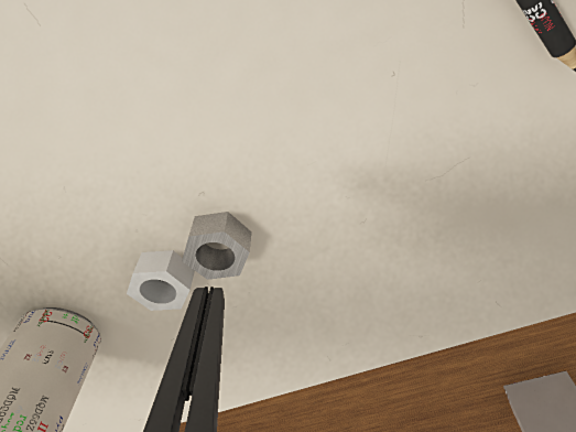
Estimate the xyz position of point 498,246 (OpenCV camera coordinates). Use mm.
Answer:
(122, 18, 219)

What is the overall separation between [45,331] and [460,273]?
0.258 metres

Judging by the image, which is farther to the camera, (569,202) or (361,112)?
(569,202)

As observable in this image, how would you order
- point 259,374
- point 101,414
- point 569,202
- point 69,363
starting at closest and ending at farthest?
point 569,202 < point 69,363 < point 259,374 < point 101,414

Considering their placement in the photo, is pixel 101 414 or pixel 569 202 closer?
pixel 569 202

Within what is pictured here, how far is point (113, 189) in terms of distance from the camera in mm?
192

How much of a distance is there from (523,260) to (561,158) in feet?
0.228

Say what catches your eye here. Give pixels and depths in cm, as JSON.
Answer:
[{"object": "nut", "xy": [214, 257], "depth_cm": 21.2}, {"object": "can", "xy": [19, 405], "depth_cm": 19.8}]

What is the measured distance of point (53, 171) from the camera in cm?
18.6

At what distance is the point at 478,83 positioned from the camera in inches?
6.37

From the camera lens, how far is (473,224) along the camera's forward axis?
20.9 cm

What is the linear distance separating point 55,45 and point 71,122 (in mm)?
33

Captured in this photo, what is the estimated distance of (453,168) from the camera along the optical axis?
0.613 feet

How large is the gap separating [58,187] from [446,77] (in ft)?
0.625

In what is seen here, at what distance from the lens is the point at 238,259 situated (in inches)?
7.87

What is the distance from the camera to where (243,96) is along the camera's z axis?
0.164 meters

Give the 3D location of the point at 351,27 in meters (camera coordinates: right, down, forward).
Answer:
(0.025, -0.073, 0.148)

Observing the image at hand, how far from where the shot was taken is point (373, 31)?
5.87 inches
